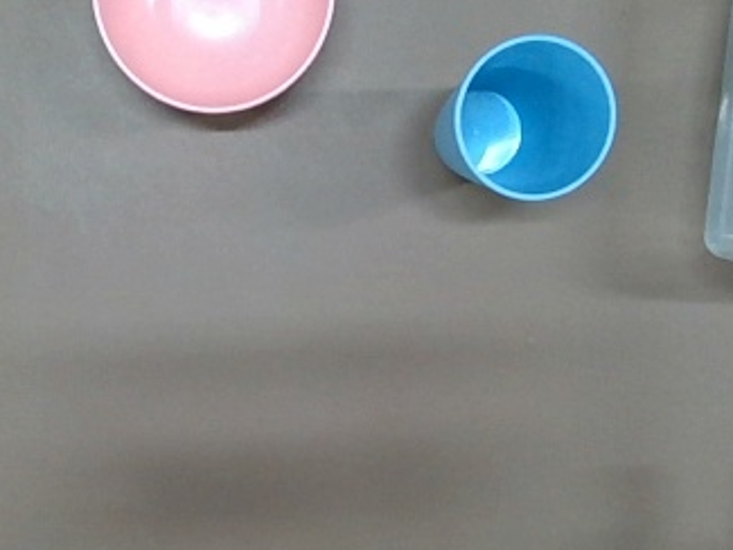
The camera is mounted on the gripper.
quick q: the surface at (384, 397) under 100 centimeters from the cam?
Yes.
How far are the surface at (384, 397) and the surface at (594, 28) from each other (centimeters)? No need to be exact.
27
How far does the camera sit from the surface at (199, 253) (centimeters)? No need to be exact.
55
